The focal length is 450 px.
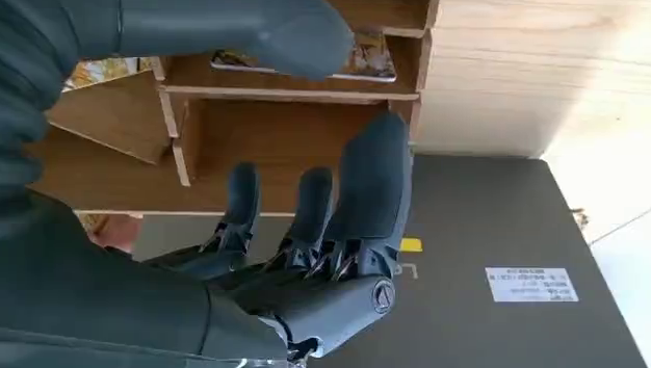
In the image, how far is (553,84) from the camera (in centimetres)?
35.3

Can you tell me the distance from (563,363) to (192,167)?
275mm

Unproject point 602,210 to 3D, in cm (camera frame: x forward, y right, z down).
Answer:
(58.3, 37.4, 3.6)

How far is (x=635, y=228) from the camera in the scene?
0.604 meters

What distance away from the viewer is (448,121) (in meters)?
0.402

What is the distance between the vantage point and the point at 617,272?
24.96 inches

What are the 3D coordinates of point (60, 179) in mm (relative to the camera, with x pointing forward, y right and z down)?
(217, -124, -2)

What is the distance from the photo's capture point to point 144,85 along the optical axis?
220 mm

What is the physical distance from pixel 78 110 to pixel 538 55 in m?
0.297

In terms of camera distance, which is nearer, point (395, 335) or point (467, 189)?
point (395, 335)

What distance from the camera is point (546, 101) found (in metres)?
0.372

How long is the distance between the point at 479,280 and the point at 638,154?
0.850 ft

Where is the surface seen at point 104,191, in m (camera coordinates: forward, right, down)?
(0.216, -0.103, 0.004)

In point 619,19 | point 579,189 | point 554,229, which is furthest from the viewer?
point 579,189

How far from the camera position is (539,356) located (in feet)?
0.987

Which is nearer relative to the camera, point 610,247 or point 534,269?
point 534,269

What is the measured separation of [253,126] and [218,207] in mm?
50

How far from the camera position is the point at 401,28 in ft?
0.550

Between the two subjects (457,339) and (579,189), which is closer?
(457,339)

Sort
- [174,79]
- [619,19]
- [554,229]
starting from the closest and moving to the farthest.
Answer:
[174,79]
[619,19]
[554,229]

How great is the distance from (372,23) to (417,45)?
2.5 cm

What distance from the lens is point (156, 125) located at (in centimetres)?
22.2

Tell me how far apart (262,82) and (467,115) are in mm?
261
